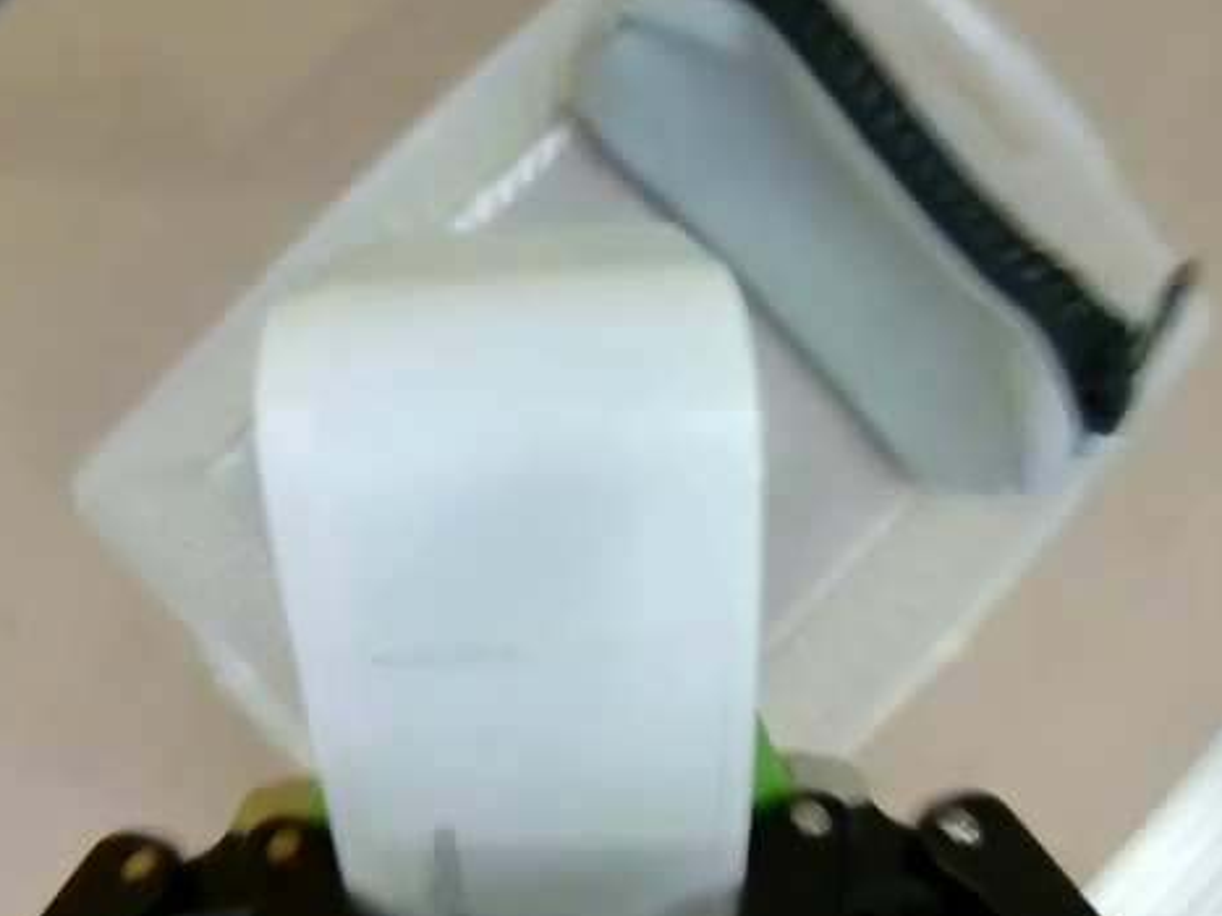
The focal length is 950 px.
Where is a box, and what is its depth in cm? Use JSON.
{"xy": [516, 569], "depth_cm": 8.7}
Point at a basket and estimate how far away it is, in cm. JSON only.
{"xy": [176, 543], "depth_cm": 26.9}
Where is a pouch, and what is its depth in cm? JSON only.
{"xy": [791, 255], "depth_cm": 28.2}
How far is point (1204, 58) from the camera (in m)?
0.32
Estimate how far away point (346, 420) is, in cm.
8.4
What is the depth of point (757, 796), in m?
0.11
